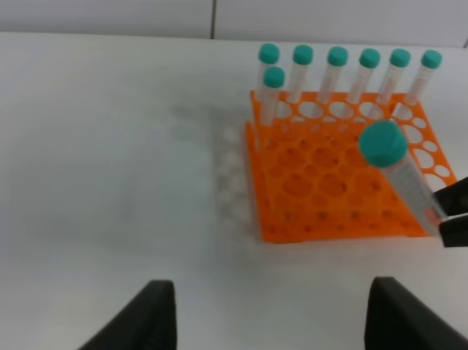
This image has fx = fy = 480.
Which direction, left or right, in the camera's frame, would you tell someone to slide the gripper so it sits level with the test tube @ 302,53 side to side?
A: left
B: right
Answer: B: right
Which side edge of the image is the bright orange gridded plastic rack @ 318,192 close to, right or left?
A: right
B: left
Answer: A: right
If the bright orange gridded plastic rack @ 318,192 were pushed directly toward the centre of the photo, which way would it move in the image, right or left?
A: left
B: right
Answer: A: left
